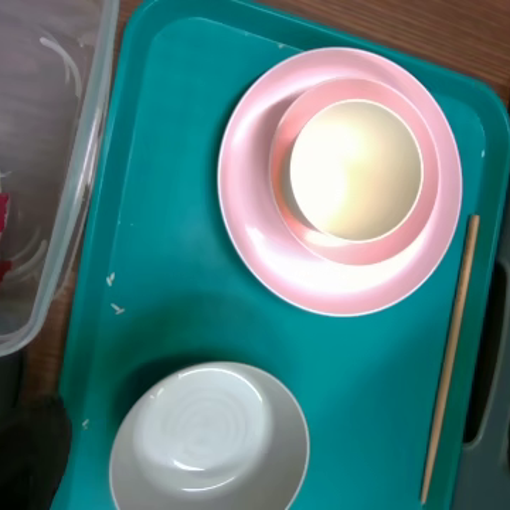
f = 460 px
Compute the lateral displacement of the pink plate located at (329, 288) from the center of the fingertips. 0.027 m to the right
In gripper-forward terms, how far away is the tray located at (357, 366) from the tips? 0.212 m
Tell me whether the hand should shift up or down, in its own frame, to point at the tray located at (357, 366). Down
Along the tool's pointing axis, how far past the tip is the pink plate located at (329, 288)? 0.219 m
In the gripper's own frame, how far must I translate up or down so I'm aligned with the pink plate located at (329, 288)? 0.095 m down
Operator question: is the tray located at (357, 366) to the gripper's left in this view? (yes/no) No
